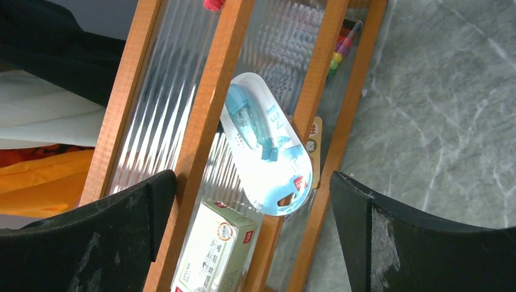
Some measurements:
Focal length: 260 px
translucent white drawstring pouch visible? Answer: No
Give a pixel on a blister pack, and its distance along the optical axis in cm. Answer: column 268, row 146, 26.6 centimeters
